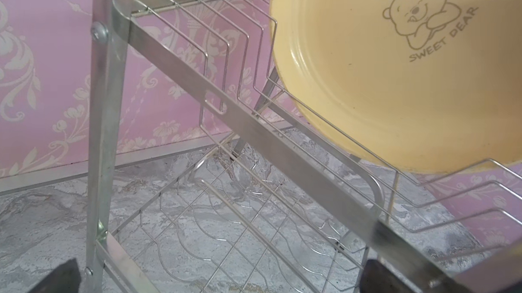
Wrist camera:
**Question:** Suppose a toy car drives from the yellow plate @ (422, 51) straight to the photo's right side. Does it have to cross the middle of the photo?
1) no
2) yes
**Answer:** 1

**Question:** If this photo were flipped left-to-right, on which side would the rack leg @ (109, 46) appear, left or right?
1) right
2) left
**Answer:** 1

